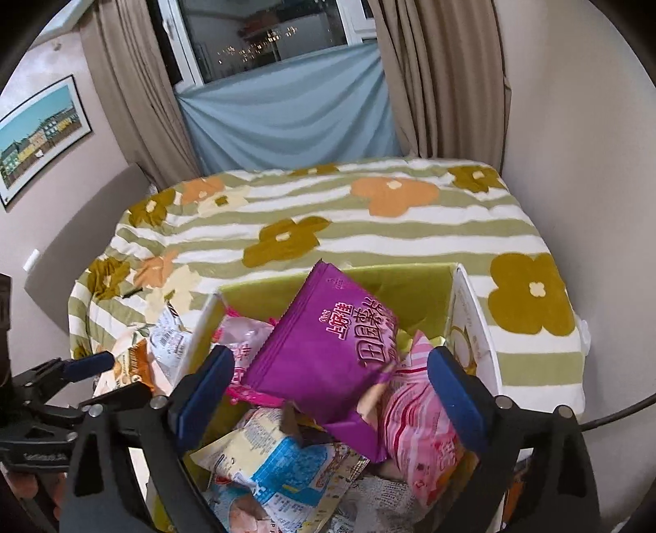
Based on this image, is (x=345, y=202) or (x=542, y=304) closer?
(x=542, y=304)

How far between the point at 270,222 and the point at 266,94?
84.8cm

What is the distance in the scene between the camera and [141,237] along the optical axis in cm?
96.6

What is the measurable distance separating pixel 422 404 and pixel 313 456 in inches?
3.00

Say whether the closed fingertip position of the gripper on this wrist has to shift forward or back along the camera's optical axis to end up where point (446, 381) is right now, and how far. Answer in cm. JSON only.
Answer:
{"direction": "back", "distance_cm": 4.0}

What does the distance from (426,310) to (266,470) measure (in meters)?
0.201

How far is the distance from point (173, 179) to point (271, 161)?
653 millimetres

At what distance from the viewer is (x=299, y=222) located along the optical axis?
0.810 m

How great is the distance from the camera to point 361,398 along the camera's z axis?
14.1 centimetres

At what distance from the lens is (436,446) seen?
12.6 cm

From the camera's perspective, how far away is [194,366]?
202mm

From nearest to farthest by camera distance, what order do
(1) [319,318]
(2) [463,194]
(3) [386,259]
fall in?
(1) [319,318] → (3) [386,259] → (2) [463,194]

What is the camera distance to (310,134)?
1.244 m

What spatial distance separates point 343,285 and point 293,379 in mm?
85

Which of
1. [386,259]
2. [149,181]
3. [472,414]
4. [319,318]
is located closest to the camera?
[472,414]

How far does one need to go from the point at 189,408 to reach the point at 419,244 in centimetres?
67.9

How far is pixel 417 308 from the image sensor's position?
0.239m

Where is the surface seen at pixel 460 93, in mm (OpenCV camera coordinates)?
(628, -894, 831)

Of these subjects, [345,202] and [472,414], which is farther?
[345,202]

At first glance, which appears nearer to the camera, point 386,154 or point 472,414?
point 472,414

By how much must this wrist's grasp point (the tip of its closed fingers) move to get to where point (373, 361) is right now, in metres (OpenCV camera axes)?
(0.026, 0.013, 0.018)

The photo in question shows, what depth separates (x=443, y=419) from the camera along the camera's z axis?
12.3 cm

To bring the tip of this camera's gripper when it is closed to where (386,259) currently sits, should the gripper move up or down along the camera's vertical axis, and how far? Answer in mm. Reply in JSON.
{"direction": "up", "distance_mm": 91}

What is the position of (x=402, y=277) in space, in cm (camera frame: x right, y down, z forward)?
(6.6, -0.3, 21.9)

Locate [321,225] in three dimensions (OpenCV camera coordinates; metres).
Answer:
(-0.024, -0.172, 0.776)

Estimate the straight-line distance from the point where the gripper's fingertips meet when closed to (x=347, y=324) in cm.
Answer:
3.4

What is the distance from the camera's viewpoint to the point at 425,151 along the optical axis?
106.0cm
